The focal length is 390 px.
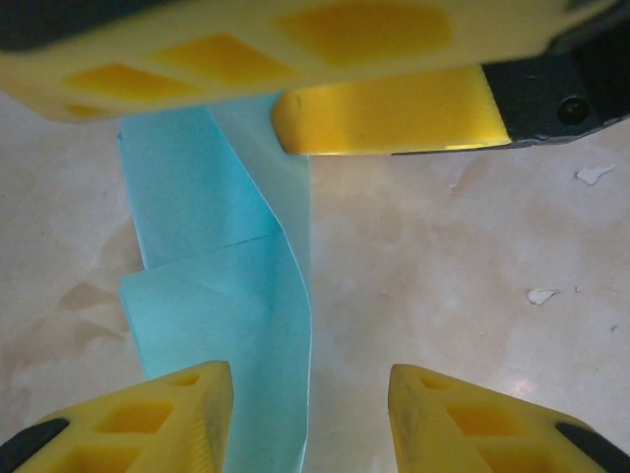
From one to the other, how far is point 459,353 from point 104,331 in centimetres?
10.6

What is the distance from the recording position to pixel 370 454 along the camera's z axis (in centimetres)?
11.1

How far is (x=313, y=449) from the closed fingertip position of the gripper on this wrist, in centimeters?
2.9

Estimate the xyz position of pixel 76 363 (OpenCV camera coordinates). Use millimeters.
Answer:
(-64, 34, 106)

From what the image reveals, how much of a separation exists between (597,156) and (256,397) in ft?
0.488

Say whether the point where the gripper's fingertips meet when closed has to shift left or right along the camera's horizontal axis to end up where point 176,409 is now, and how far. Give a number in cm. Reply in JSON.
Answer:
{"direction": "left", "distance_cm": 2.4}

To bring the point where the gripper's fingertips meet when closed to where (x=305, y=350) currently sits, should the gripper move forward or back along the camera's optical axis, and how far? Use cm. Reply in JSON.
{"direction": "forward", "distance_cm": 2.1}

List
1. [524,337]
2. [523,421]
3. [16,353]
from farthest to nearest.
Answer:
[524,337] > [16,353] > [523,421]

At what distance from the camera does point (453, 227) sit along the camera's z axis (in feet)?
0.425

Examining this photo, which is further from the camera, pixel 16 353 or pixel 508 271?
pixel 508 271

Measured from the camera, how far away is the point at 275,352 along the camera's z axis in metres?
0.114

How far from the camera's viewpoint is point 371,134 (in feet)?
0.341

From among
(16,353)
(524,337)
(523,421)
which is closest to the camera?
(523,421)

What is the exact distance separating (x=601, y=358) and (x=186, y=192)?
5.71 inches

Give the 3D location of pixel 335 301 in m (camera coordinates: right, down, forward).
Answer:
(0.008, 0.019, 0.119)

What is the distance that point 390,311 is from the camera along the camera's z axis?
121 mm

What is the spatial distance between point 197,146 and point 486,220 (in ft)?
0.325

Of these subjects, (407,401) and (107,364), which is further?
(107,364)

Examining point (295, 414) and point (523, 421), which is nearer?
point (523, 421)

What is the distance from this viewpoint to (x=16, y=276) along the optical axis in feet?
0.356

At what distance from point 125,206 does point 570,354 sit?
14.9 cm

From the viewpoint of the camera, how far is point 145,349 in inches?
4.29

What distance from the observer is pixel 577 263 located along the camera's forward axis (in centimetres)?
13.3

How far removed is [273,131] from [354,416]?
0.288 ft

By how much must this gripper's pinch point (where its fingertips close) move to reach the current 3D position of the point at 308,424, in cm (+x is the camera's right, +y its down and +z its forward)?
(-0.1, 1.8, 1.7)

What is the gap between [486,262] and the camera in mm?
128

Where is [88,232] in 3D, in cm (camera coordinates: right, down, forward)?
(-6.5, -0.2, 11.4)
